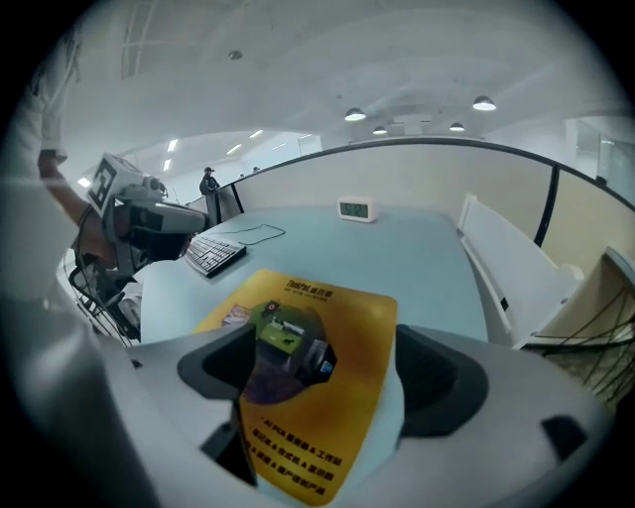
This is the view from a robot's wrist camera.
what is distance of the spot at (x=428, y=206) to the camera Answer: 49.3 centimetres
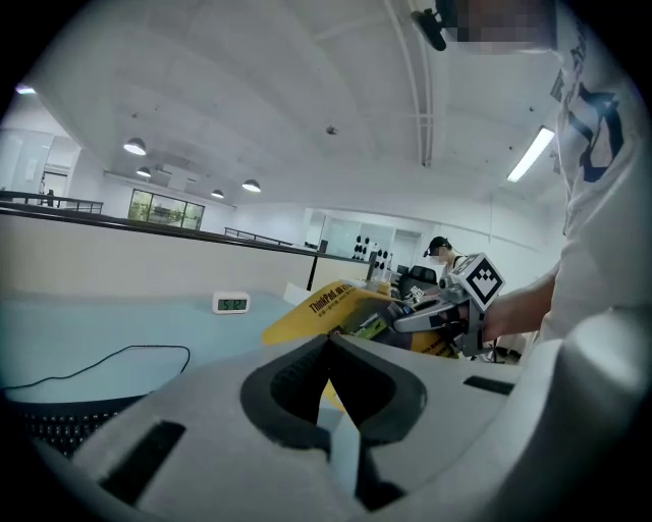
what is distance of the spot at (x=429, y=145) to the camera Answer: 212.6 centimetres
